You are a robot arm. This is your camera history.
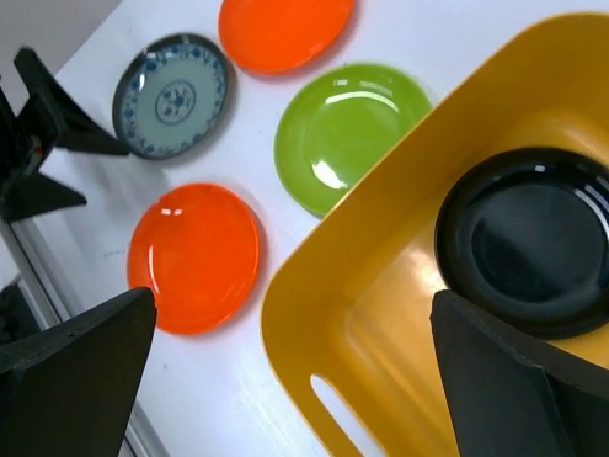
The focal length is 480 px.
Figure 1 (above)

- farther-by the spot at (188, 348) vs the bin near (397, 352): 0.07 meters.
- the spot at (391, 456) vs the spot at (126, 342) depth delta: 0.20 meters.
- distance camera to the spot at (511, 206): 0.38 meters.
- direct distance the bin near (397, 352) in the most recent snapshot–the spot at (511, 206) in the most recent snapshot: 0.15 meters.
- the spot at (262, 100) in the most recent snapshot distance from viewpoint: 0.50 meters.
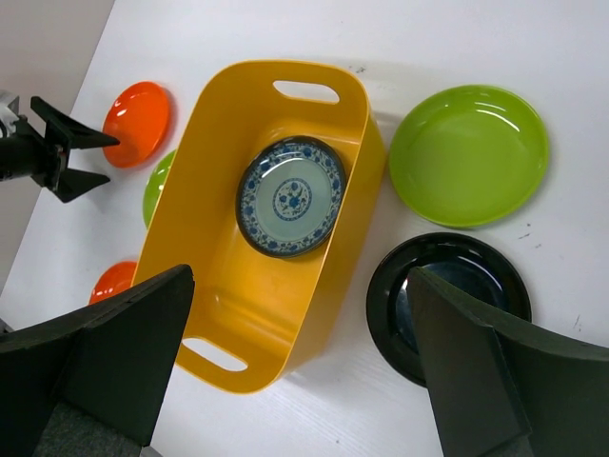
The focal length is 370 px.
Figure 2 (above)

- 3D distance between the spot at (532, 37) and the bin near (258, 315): 0.43 meters.
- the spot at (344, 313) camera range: 0.41 meters.
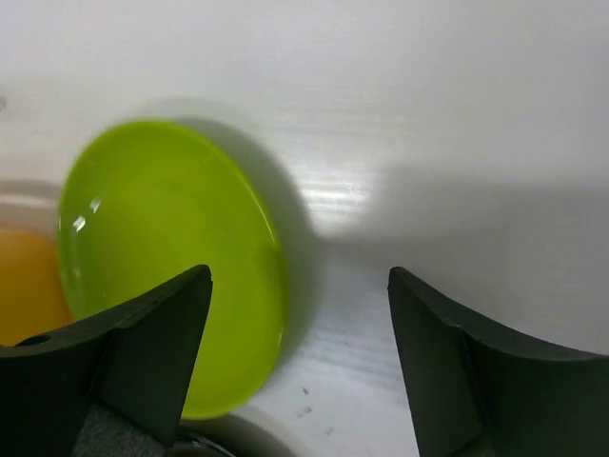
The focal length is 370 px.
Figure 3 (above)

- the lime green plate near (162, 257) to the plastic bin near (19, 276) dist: 0.08 meters.
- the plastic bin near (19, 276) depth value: 0.20 meters.
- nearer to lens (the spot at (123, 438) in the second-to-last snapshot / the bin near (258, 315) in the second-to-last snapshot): The spot at (123, 438) in the second-to-last snapshot.
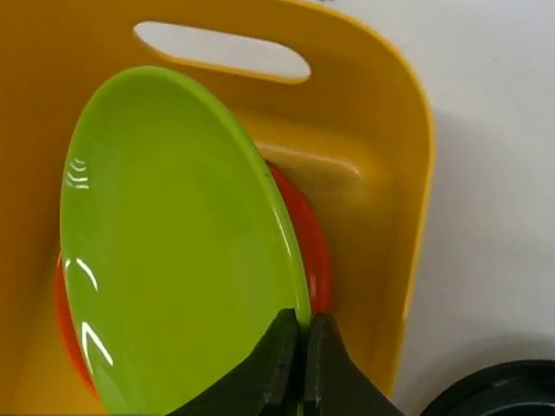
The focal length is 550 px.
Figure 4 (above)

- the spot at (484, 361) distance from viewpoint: 0.28 meters.
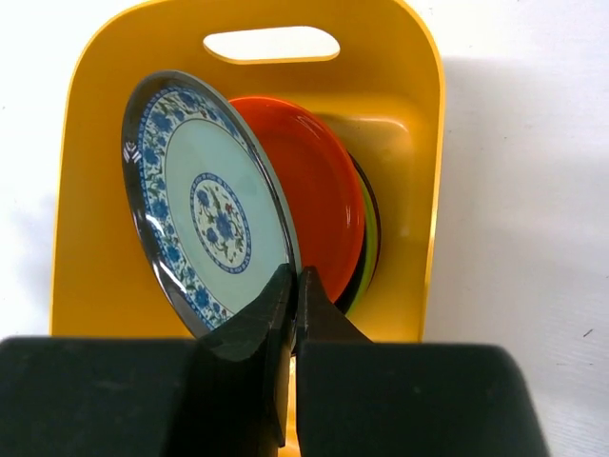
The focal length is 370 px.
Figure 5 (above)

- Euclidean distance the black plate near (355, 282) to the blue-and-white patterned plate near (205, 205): 0.09 meters.
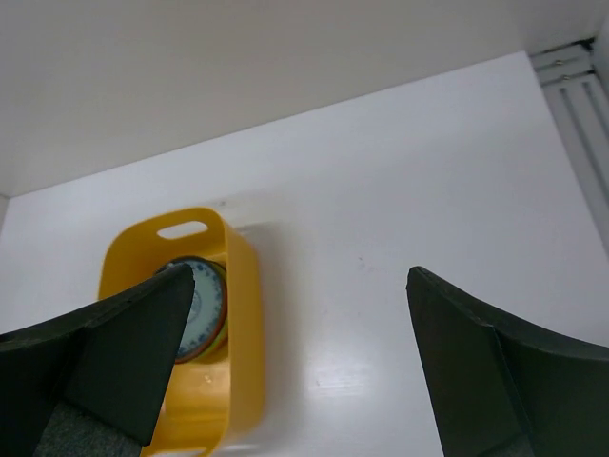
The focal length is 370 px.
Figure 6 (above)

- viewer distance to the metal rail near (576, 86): 0.54 meters.
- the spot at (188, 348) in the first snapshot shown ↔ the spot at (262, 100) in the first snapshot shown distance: 0.26 meters.
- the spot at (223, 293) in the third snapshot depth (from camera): 0.18 meters.
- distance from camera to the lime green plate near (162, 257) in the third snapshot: 0.20 meters.
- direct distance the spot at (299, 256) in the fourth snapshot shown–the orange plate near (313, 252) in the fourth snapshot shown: 0.13 meters.
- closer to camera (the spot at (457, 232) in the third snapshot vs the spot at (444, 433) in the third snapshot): The spot at (444, 433) in the third snapshot.
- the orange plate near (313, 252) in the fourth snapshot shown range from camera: 0.26 meters.
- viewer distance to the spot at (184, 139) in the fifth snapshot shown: 0.18 meters.
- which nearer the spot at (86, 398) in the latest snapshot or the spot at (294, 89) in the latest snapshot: The spot at (86, 398) in the latest snapshot.
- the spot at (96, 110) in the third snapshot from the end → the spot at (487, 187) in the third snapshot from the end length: 0.20 meters.
